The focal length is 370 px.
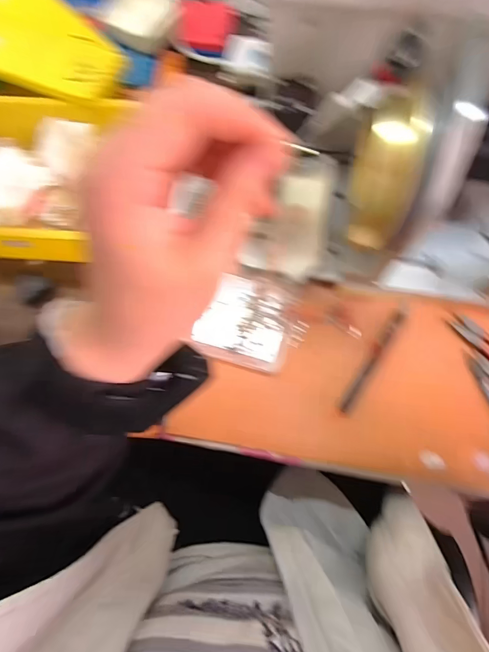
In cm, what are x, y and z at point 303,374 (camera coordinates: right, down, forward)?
(6.0, 5.0, 37.9)

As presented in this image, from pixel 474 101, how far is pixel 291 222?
19.9 cm

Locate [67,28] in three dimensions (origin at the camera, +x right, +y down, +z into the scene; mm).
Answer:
(-217, -364, 454)

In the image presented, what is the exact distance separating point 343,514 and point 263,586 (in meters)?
0.148

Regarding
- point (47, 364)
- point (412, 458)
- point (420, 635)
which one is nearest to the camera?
point (47, 364)

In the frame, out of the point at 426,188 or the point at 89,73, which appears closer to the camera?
the point at 426,188

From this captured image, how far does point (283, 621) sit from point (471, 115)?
0.338 meters

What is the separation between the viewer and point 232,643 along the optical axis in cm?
22.3

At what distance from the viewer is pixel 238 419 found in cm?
37.9

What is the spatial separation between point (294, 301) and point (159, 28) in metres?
0.404

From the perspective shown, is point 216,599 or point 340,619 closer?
point 340,619

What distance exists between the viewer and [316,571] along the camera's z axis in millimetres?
280

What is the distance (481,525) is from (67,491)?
0.307 metres

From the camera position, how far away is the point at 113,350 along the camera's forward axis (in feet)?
0.572

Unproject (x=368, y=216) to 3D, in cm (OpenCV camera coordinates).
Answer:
(9.0, -7.9, 26.8)

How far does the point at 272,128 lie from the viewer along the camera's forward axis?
0.145m

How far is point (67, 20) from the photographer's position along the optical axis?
17.99 inches

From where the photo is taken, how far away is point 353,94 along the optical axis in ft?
0.882

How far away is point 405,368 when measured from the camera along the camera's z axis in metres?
0.379

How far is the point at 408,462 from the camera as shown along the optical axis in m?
0.354

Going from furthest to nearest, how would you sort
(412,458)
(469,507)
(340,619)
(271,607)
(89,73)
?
(89,73), (412,458), (469,507), (271,607), (340,619)

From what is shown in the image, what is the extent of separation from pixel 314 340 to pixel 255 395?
0.274 ft
